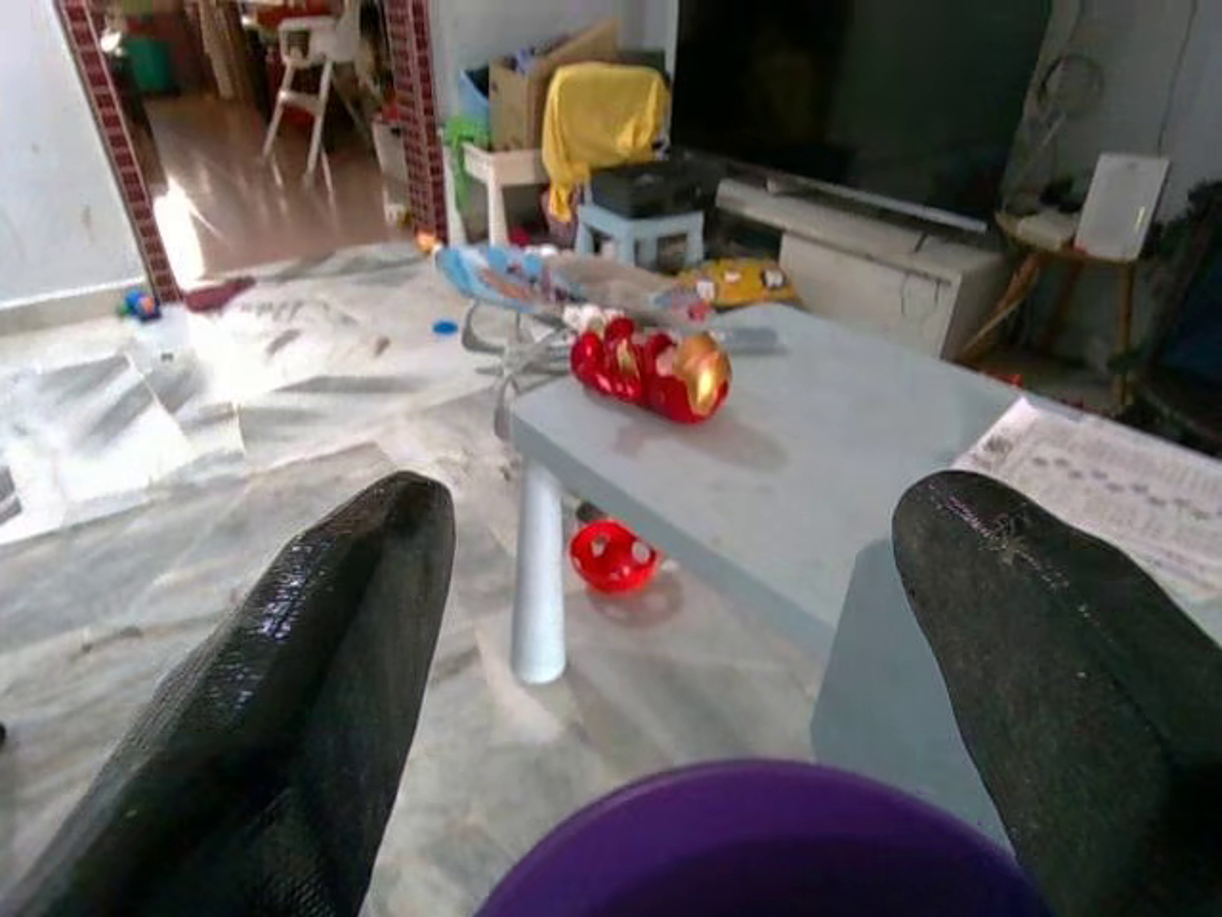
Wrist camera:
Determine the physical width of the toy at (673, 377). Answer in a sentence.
I'd put it at 0.088 m.
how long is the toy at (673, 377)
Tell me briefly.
around 0.190 m
